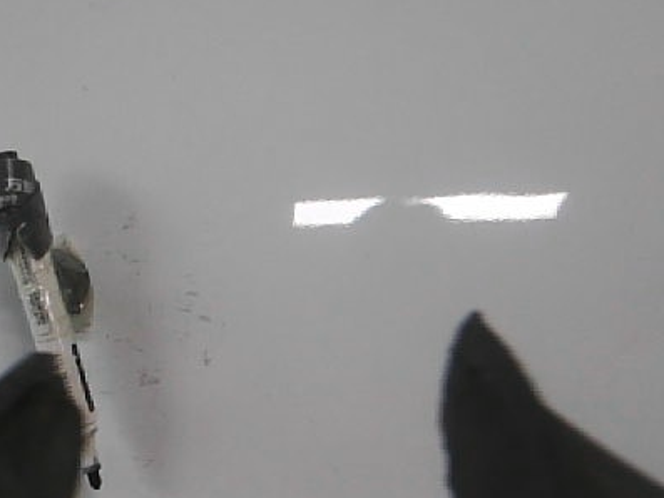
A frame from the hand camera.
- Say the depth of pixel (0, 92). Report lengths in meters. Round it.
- Approximately 0.33 meters
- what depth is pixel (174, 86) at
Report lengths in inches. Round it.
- Approximately 13 inches
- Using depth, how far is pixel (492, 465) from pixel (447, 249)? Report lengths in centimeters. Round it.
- Approximately 24 centimeters
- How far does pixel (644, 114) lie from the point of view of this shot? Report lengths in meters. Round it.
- Approximately 0.36 meters
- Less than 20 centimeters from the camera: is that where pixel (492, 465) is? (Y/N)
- Y
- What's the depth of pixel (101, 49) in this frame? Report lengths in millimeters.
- Approximately 333 millimeters
